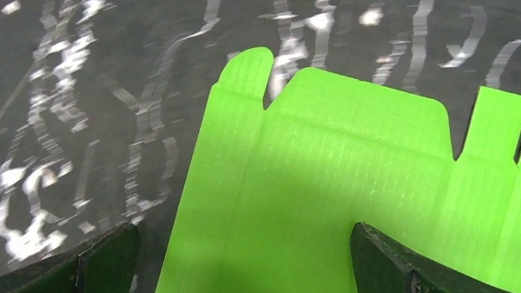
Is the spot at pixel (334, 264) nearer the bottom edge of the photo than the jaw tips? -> Yes.
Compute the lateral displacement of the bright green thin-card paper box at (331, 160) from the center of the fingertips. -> Best guess: 1.4 in to the right.
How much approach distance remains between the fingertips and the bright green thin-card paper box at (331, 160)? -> 1.0 in more.
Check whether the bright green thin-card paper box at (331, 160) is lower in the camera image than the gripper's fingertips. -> No.
